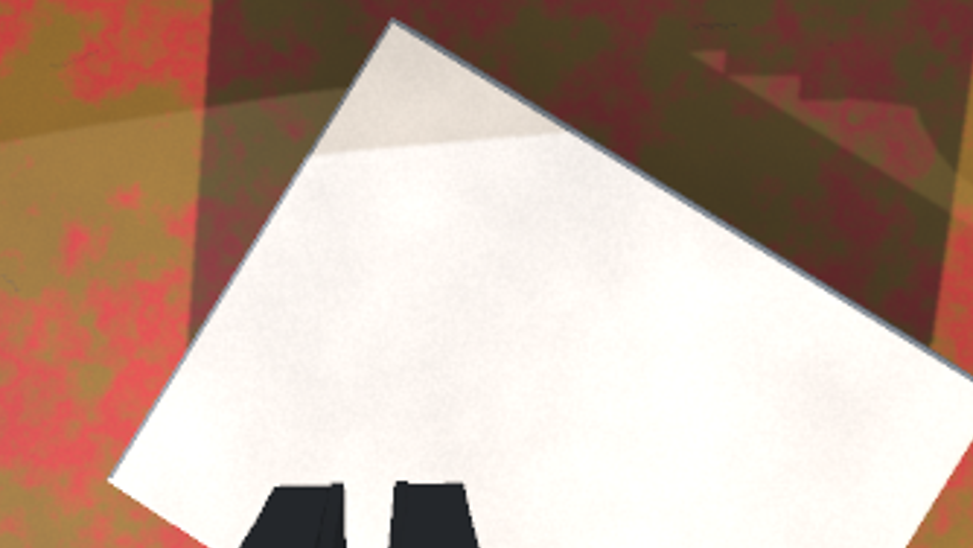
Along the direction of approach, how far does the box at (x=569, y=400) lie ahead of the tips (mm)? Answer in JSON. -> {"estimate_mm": 101}
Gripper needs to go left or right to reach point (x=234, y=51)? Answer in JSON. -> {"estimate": "left"}
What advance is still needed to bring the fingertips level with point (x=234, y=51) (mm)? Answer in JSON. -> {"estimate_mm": 167}
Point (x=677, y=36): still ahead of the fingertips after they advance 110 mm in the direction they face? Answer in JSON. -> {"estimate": true}
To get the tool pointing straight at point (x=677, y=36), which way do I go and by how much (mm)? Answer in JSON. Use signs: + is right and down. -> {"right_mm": 53, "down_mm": -25}
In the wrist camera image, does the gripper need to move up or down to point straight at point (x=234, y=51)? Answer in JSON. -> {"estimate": "up"}
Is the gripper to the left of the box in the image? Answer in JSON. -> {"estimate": true}
